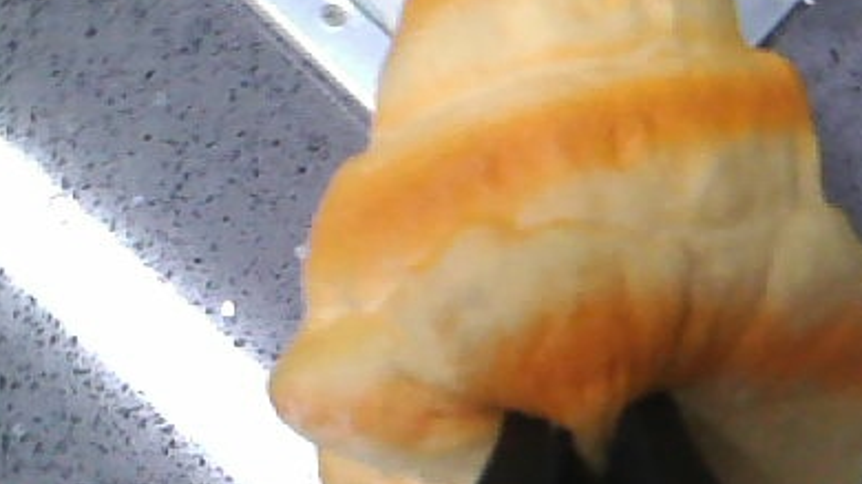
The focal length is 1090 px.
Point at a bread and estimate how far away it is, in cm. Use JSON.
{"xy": [582, 222], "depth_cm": 11.3}
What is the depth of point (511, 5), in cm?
12.5
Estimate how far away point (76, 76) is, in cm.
30.9
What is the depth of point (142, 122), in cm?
30.7
